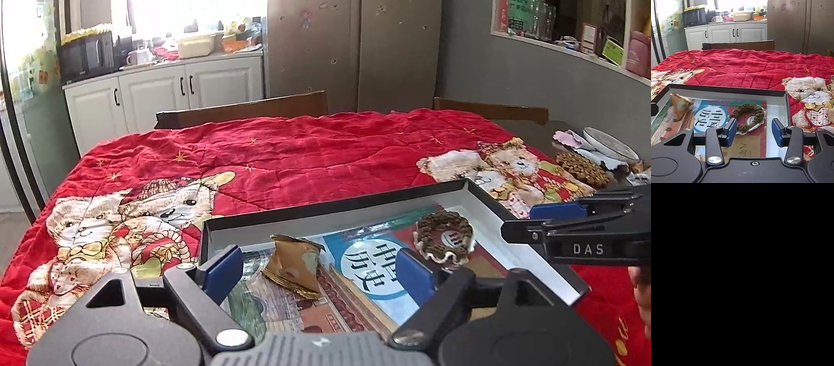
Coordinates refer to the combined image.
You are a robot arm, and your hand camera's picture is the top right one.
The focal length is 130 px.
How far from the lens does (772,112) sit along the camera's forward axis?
274 millimetres

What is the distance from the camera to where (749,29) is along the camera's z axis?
65.74 inches

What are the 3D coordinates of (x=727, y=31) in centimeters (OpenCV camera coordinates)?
(-23.3, -83.9, 176.6)

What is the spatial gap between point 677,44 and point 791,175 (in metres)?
2.432

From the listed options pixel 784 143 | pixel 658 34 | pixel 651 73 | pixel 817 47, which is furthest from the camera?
pixel 658 34

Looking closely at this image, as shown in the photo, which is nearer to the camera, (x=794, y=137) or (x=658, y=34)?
(x=794, y=137)

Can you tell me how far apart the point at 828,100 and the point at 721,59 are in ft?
1.394

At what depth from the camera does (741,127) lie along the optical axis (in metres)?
0.231

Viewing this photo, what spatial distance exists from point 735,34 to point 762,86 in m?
1.593

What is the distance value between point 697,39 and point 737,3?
0.894m

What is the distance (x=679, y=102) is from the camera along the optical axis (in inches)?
10.95

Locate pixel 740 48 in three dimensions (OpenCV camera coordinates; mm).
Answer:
(-14, -262, 787)

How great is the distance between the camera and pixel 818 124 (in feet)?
0.780

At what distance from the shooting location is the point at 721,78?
0.425 metres

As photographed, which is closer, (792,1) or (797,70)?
(797,70)

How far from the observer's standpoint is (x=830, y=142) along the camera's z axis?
0.227 feet

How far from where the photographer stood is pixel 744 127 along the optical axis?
0.232 m
